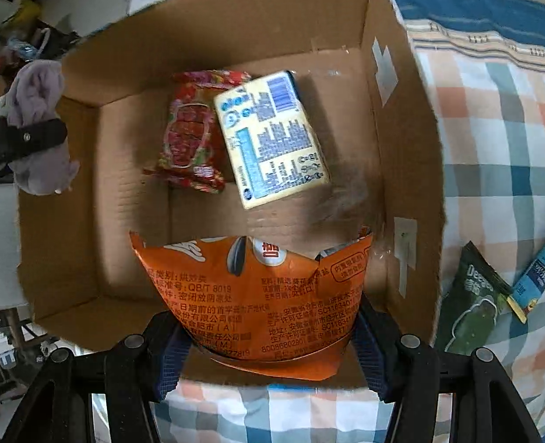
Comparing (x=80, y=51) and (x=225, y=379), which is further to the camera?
(x=80, y=51)

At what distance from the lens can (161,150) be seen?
0.233 m

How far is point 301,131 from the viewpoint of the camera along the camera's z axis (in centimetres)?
18.0

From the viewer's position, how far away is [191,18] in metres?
0.159

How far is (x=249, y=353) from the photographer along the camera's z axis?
7.8 cm

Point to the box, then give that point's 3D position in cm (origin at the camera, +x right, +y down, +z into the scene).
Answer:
(405,147), at (8.2, -4.5, 14.8)

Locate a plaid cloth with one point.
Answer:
(528,147)

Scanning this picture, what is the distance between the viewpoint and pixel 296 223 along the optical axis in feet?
0.761

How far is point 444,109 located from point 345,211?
0.137 m

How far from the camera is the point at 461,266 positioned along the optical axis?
0.191 metres

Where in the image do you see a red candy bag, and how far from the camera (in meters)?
(189, 130), 0.220 meters

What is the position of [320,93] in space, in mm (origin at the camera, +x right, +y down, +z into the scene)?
(43, -114, 221)

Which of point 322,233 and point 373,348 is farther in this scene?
point 322,233

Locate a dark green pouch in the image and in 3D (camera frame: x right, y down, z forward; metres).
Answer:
(471, 306), at (0.161, 0.069, 0.168)

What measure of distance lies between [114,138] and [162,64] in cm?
11.1

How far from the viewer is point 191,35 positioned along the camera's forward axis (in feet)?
0.598

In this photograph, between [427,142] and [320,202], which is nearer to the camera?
[427,142]

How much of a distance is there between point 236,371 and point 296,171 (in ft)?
0.438

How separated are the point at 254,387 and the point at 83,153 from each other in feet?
1.027

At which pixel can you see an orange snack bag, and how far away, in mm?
(255, 297), 79 mm

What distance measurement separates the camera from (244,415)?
24.0 centimetres

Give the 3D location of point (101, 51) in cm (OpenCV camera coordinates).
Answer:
(-15.2, -15.1, 17.0)
